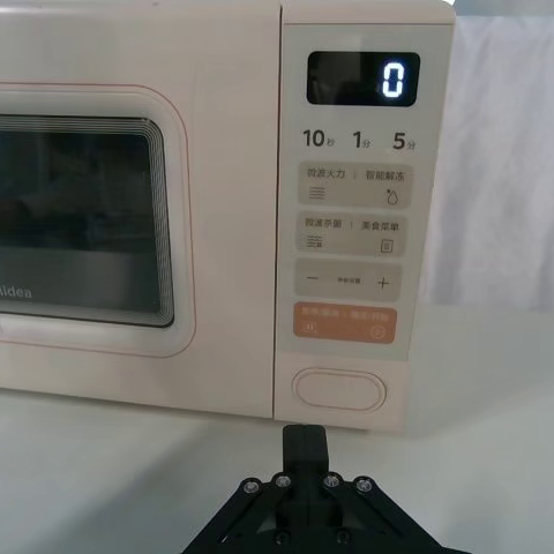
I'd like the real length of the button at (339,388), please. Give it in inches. It's 2.2 in long.
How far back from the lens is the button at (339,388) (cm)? Roughly 28.1 cm from the viewpoint.
